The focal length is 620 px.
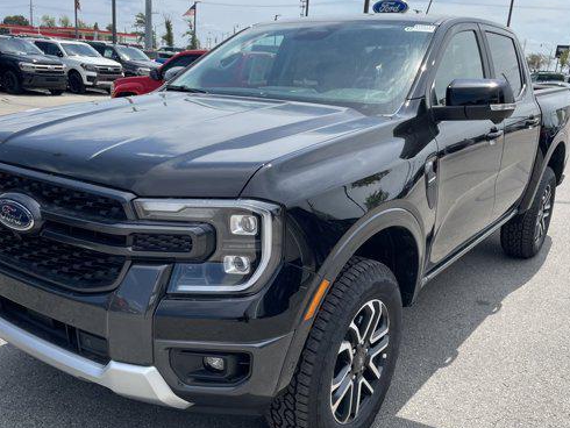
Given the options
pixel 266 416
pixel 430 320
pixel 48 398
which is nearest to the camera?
pixel 266 416

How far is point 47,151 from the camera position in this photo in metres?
2.26

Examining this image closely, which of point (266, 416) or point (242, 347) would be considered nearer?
point (242, 347)

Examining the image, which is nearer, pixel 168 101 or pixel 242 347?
pixel 242 347

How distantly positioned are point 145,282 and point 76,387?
4.18 feet

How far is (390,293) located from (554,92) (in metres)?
3.69

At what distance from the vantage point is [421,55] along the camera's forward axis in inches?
129

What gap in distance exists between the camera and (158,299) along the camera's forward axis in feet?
6.51

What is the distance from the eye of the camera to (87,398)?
2.87 meters

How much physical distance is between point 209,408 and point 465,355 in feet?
6.46

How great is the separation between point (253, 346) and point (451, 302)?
2.69 metres

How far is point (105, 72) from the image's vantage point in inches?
821

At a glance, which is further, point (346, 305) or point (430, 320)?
point (430, 320)

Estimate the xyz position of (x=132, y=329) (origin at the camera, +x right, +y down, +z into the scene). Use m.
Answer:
(-0.50, 0.38, 2.00)

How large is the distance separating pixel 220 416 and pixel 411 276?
111cm

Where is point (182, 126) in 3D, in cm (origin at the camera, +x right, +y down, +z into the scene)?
(-42, -36, 254)

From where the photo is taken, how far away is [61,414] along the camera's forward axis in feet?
8.98

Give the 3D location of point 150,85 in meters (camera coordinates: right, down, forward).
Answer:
(-2.26, -2.16, 10.45)

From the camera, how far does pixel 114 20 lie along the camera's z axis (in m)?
35.3

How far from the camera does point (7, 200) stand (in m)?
2.24

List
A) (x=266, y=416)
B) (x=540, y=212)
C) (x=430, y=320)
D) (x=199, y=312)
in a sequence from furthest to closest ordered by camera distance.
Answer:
(x=540, y=212), (x=430, y=320), (x=266, y=416), (x=199, y=312)

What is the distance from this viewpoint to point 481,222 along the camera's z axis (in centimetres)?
393

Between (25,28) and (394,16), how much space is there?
228 feet
